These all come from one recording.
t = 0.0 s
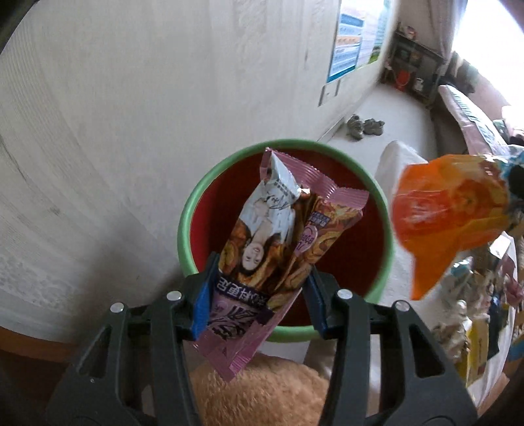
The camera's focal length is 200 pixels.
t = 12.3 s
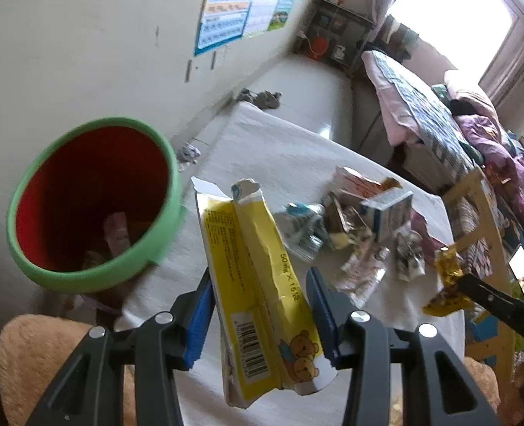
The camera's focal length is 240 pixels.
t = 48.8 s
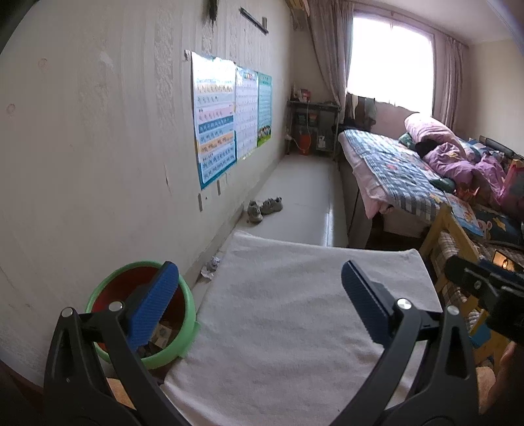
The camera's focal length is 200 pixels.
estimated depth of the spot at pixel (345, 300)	14 in
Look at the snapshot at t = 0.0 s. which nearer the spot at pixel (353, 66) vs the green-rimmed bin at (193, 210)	the green-rimmed bin at (193, 210)
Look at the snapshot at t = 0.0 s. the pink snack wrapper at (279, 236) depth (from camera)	4 in
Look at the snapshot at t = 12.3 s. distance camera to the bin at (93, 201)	14 in
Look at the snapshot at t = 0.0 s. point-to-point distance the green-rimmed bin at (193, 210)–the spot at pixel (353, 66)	40 in
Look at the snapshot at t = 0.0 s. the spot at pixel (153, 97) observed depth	8 in
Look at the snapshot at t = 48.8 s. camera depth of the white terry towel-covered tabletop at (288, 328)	12 in
